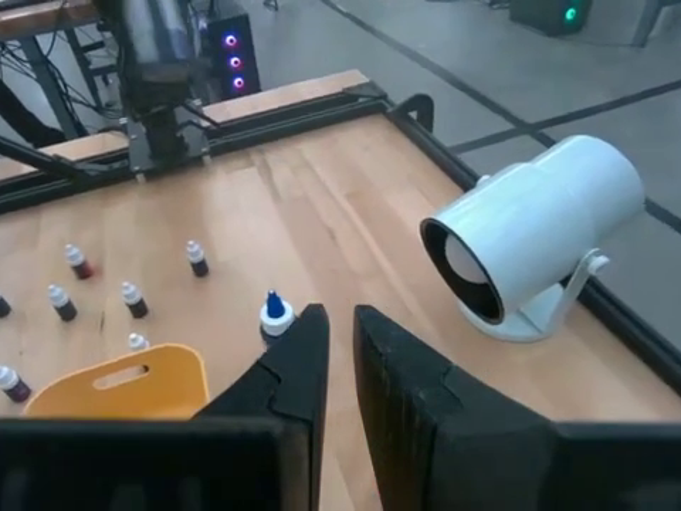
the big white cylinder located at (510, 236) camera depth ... 35.2 cm
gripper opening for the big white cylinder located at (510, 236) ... 9.6 cm
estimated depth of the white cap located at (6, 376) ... 43.9 cm
